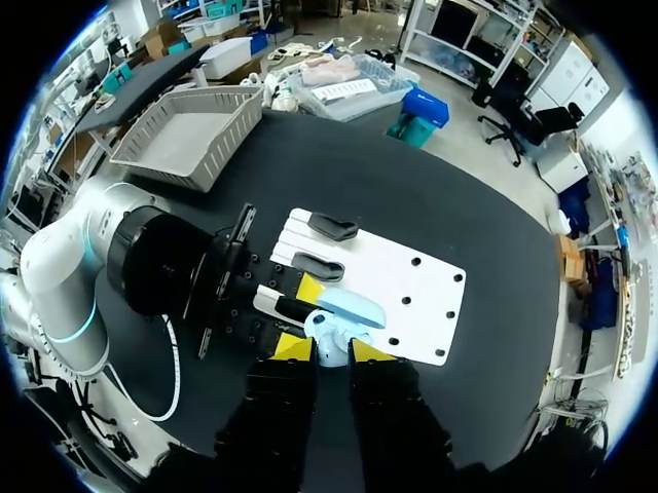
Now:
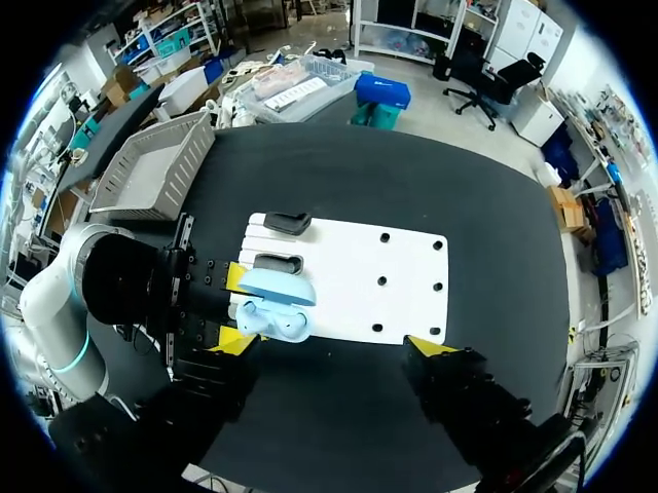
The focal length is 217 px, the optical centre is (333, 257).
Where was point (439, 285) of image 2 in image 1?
[452, 313]
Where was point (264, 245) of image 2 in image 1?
[303, 244]
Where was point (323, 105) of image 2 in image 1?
[370, 109]
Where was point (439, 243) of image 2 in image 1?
[459, 276]
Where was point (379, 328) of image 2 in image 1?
[396, 342]
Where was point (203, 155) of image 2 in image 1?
[246, 132]
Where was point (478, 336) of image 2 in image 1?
[473, 364]
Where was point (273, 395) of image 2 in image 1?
hidden
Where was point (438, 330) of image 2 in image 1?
[443, 352]
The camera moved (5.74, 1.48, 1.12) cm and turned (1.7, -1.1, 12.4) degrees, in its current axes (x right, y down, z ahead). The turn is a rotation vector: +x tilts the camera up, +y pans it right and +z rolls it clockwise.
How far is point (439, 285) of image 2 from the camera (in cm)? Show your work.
Match in image 1: (452, 313)
Lens distortion: too large to triangulate
Estimated depth ≈ 27.1 cm
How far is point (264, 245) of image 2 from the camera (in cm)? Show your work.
Match in image 1: (303, 244)
Lens distortion: small
Corrected for the turn = (303, 244) rotated by (-1.7, 1.1, -12.4) degrees = (306, 257)
Shift in x = 306 - 264 = 42 px
Pixels from centre = 306 - 333 = -27 px
Depth = (focal length · move right - pixels from centre · move ahead) / shift = (217 · 5.74 - (-27) · 1.12) / 42 = (1245.58 - (-30.24)) / 42 = 1275.82 / 42 = 30.4 cm
